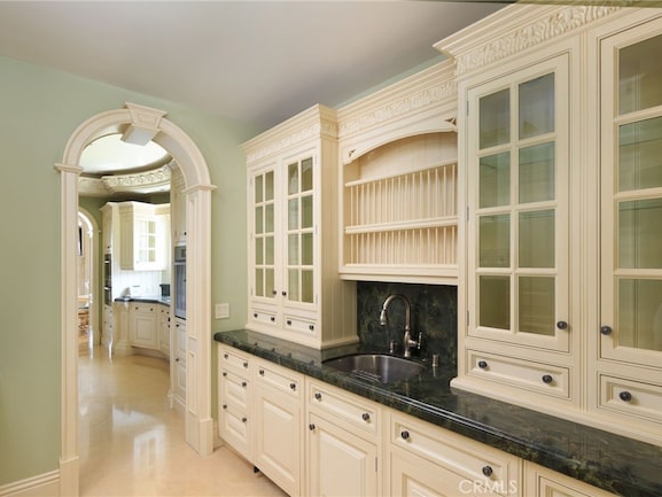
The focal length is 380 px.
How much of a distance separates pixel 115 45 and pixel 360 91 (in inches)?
61.6

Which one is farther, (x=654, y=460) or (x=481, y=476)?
(x=481, y=476)

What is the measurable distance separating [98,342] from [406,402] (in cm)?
705

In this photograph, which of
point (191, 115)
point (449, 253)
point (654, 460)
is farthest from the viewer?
point (191, 115)

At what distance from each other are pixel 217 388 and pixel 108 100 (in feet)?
7.50

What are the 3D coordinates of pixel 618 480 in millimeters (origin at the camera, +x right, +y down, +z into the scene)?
(766, 617, 1009)

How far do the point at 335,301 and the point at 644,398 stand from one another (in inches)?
65.4

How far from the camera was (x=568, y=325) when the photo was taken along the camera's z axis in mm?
1339

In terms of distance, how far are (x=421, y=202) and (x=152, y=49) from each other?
1.81 m

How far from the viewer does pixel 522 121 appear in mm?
1488

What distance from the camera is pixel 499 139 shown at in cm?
156

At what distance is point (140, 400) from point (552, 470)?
414 cm

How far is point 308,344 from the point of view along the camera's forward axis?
8.22 feet

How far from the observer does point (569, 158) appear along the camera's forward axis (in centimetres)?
134

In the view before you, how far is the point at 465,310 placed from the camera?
1.65 meters

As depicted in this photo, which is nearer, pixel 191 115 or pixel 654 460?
pixel 654 460

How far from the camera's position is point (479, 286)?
5.29 feet

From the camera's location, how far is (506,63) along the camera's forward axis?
60.4 inches

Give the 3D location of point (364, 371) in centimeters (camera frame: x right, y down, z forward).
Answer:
(21, 77, 237)

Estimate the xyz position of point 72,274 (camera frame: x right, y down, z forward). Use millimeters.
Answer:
(-1684, 172, 2446)

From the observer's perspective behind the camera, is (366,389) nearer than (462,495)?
No

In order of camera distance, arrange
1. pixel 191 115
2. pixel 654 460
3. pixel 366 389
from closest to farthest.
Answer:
pixel 654 460 < pixel 366 389 < pixel 191 115

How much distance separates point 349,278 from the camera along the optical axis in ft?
8.24
